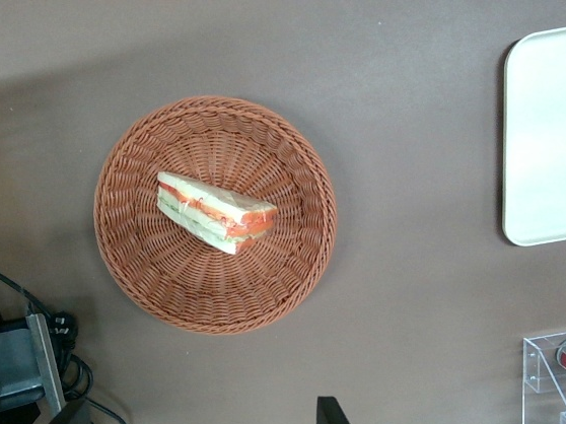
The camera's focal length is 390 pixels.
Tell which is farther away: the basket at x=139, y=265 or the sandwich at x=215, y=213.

The basket.

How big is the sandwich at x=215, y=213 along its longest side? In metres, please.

0.142 metres.

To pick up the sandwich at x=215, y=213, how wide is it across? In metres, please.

0.065 metres.

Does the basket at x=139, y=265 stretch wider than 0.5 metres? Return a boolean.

False

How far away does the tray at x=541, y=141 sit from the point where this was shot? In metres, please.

0.508 metres.

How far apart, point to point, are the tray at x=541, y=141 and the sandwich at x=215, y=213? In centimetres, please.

43.3 centimetres.

